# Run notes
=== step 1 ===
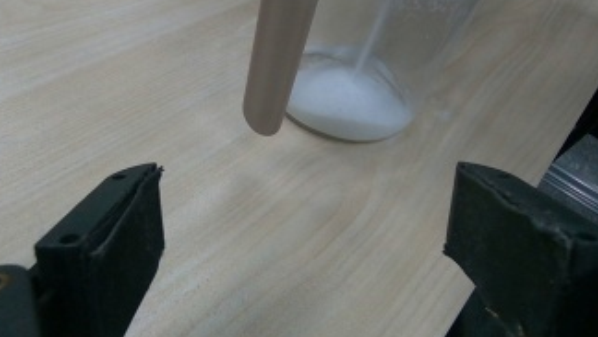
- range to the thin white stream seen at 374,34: 144 millimeters.
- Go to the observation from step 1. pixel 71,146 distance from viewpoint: 156 millimeters.
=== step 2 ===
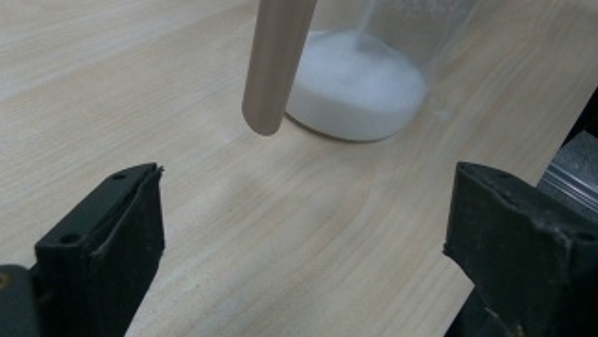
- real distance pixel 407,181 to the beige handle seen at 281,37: 92 millimeters.
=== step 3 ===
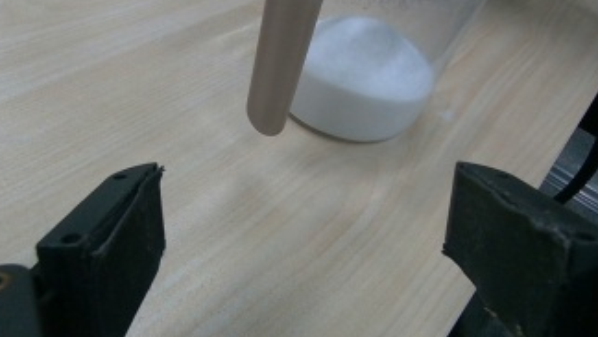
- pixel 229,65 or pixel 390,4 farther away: Pixel 229,65.
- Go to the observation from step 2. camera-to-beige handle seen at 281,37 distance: 121 millimeters.
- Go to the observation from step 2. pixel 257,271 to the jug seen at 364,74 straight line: 86 millimeters.
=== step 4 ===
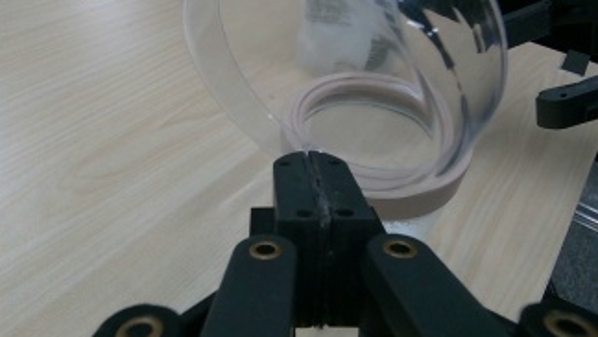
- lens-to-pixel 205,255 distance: 223 millimeters.
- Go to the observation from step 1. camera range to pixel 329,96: 170 millimeters.
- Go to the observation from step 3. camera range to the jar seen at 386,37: 145 millimeters.
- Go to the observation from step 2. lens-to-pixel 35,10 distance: 204 millimeters.
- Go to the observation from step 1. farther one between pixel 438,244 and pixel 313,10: Pixel 438,244.
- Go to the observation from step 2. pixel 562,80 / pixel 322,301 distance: 223 millimeters.
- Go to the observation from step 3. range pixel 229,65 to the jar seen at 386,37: 92 millimeters.
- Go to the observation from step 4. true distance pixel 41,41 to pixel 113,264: 274 millimeters.
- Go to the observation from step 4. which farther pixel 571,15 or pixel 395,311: Pixel 571,15.
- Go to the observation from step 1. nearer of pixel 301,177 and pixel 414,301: Pixel 414,301.
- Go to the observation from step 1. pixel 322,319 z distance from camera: 135 millimeters.
